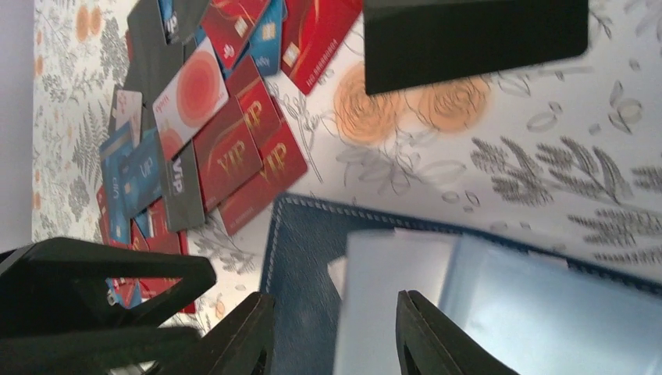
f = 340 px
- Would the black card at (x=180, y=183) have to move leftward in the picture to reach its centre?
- no
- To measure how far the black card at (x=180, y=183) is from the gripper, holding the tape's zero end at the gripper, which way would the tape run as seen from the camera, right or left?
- left
